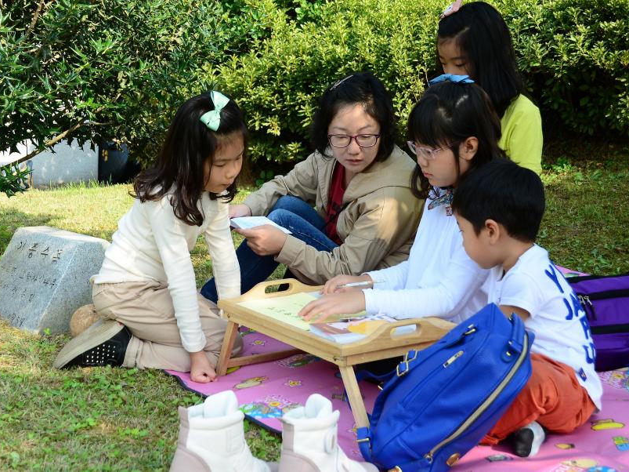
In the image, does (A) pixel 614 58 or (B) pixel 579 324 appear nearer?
(B) pixel 579 324

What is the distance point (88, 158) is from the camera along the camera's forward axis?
29.6 feet

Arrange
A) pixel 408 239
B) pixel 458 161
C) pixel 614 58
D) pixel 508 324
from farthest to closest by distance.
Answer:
1. pixel 614 58
2. pixel 408 239
3. pixel 458 161
4. pixel 508 324

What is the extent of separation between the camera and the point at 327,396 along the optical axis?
10.1ft

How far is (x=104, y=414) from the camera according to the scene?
9.52ft

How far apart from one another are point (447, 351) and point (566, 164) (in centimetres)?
518

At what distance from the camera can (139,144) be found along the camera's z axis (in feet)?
17.4

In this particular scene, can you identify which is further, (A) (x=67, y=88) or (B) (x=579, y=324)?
(A) (x=67, y=88)

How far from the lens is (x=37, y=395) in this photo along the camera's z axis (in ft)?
10.0

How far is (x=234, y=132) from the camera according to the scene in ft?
10.4

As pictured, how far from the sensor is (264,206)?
425 cm

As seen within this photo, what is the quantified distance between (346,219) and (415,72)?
3432mm

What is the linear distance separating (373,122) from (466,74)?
1.81 ft

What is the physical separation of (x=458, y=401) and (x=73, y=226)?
4.58 m

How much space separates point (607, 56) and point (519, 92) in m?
2.94

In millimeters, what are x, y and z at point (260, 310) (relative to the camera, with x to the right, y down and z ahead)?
(-218, 298, 3092)

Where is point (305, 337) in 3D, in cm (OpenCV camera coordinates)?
(-3, 37, 277)

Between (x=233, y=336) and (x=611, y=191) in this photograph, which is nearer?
(x=233, y=336)

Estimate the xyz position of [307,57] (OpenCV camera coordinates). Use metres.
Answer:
(-0.07, -1.67, 7.21)

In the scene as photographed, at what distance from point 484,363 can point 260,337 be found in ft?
5.76

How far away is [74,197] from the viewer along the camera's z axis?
7610 mm

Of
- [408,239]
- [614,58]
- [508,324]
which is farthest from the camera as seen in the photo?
[614,58]

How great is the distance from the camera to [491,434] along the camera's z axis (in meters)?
2.60
